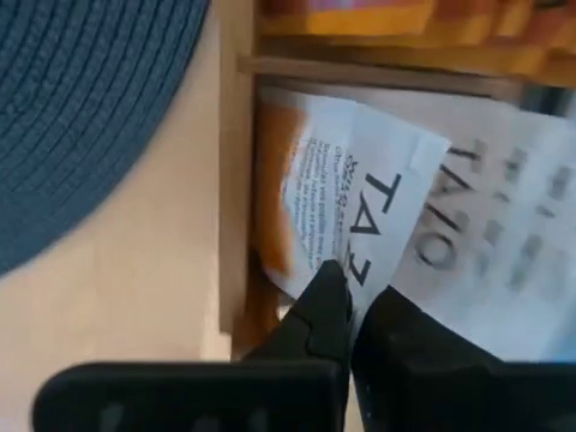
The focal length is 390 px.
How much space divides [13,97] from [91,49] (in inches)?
1.28

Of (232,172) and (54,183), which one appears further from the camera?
(54,183)

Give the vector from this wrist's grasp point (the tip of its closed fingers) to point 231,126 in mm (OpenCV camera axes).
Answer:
(-31, -45, 8)

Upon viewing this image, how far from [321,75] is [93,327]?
14.5 centimetres

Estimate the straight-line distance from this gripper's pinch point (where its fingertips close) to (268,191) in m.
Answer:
0.035

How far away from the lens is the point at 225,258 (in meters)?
0.123

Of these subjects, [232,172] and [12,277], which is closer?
[232,172]

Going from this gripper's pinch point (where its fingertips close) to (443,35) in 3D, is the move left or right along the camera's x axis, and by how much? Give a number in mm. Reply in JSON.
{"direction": "right", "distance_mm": 26}

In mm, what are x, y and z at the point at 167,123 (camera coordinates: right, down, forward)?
(-43, -34, 141)

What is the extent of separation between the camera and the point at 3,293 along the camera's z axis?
6.46 inches

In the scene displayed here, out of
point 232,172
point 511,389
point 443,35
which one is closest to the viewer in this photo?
point 511,389

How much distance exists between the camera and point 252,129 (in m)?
0.120

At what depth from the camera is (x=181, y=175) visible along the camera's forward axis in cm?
14.8

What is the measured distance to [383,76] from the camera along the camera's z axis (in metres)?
0.107

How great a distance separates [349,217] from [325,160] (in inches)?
0.71

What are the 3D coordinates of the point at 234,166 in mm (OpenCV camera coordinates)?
(-16, -15, 119)

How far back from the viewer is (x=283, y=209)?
4.57 inches

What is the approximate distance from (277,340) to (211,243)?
0.104 meters

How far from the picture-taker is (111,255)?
160mm

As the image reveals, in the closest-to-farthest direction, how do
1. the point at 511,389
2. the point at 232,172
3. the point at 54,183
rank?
the point at 511,389 → the point at 232,172 → the point at 54,183

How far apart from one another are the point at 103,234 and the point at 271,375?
0.142m

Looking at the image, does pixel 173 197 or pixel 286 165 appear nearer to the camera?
pixel 286 165

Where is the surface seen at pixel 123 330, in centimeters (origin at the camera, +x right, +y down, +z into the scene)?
(-7.3, 5.1, 17.4)

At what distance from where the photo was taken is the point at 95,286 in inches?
6.49

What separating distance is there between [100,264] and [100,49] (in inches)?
3.27

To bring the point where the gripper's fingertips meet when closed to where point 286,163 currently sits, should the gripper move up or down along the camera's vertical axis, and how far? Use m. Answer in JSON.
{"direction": "up", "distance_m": 0.034}

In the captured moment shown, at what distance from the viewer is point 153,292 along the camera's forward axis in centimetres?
16.7
